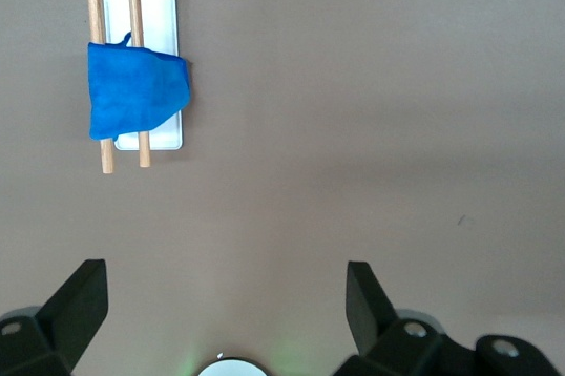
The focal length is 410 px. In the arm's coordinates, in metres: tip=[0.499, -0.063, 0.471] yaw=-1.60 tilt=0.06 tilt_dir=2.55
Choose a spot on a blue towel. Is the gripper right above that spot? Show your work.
Blue towel: pixel (138, 85)
Going straight down, the gripper lands at: (256, 129)
Gap right in the image ≈ -0.145 m
Gap up in the image ≈ 0.074 m
Image right, in the arm's axes = (cos(yaw), sin(yaw)) = (cos(-1.60), sin(-1.60)) = (-0.029, -1.000)
Image up, in the arm's axes = (-sin(yaw), cos(yaw)) = (1.000, -0.029)
Move = gap right * image right + gap up * image up = -0.145 * (-0.029, -1.000) + 0.074 * (1.000, -0.029) = (0.078, 0.143) m
New position = tip + move = (0.499, -0.063) + (0.078, 0.143) = (0.577, 0.080) m
Distance to move = sqrt(0.078^2 + 0.143^2) = 0.163 m
Lined up (within 0.02 m)? 0.163 >= 0.02, so no
